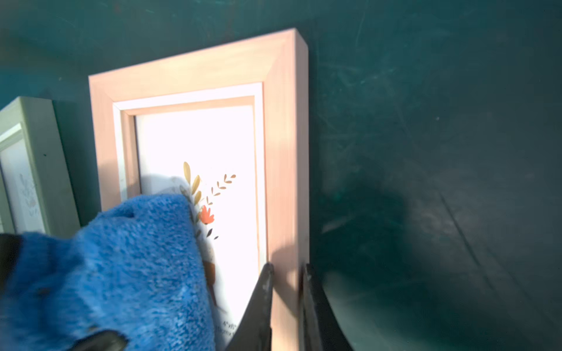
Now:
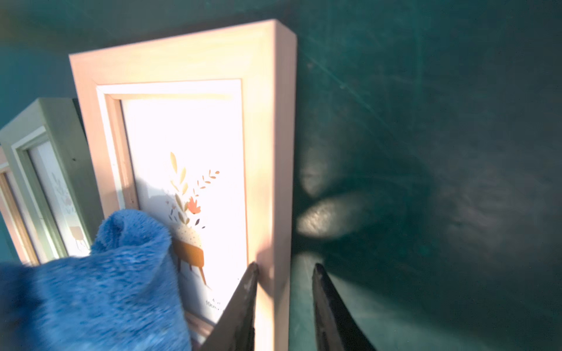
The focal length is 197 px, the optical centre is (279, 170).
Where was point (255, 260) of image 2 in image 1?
moved
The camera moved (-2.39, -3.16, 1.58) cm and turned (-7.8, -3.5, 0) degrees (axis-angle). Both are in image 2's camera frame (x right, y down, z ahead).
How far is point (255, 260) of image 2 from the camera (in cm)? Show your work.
Same point in image 1: it moved, so can't triangulate
Depth ~ 9.5 cm
